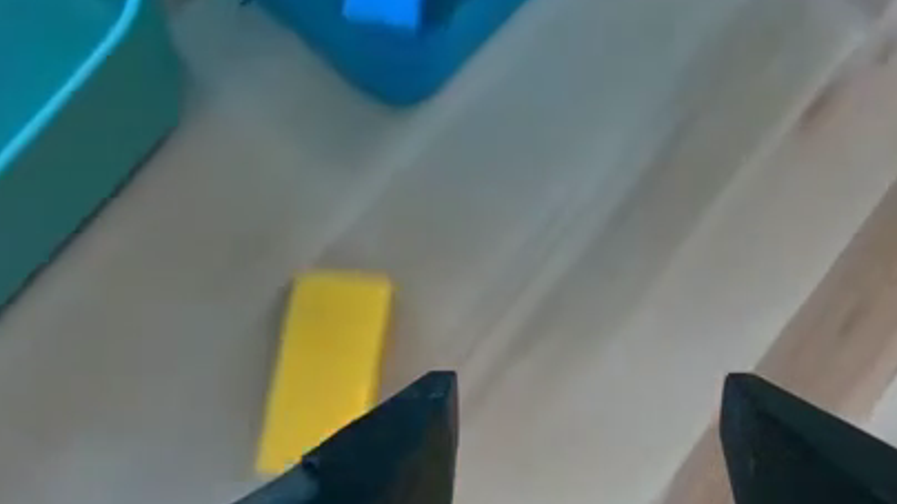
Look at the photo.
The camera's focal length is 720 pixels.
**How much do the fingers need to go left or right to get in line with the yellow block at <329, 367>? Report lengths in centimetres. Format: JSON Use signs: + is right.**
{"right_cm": -7.2}

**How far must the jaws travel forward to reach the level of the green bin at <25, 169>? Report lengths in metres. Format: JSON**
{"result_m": 0.055}

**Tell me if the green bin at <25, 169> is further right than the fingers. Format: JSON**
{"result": false}

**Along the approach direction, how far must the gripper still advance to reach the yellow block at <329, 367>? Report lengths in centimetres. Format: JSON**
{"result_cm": 9.4}

